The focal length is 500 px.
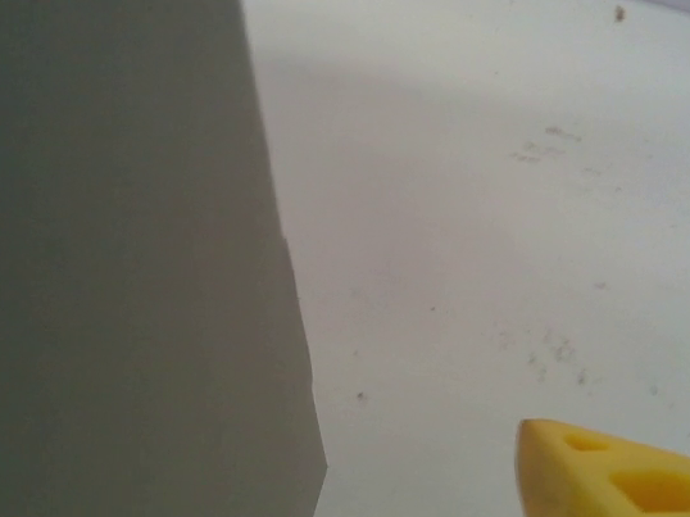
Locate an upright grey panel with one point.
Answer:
(101,272)

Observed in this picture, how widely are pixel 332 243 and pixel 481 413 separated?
10.9 centimetres

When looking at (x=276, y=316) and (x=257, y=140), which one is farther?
(x=257, y=140)

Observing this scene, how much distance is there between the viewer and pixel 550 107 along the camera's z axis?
0.301 m

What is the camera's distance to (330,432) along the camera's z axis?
0.220 metres

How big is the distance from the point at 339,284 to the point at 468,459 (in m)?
0.100

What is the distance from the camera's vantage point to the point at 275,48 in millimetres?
313

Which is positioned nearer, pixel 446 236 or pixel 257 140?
pixel 446 236

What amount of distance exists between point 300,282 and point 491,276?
0.317 feet

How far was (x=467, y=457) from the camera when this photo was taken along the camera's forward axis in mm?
217

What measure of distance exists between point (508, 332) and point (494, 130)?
4.86 inches

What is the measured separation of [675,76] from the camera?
31.6cm

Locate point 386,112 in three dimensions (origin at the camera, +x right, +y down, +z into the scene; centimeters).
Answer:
(2.5, -8.6, 29.5)

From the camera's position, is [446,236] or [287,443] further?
[446,236]

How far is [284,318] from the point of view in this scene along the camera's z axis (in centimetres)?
24.0

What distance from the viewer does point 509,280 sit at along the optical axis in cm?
25.3

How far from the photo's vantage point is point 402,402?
0.742ft

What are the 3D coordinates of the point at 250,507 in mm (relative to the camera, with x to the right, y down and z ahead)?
(-36, 95, 191)
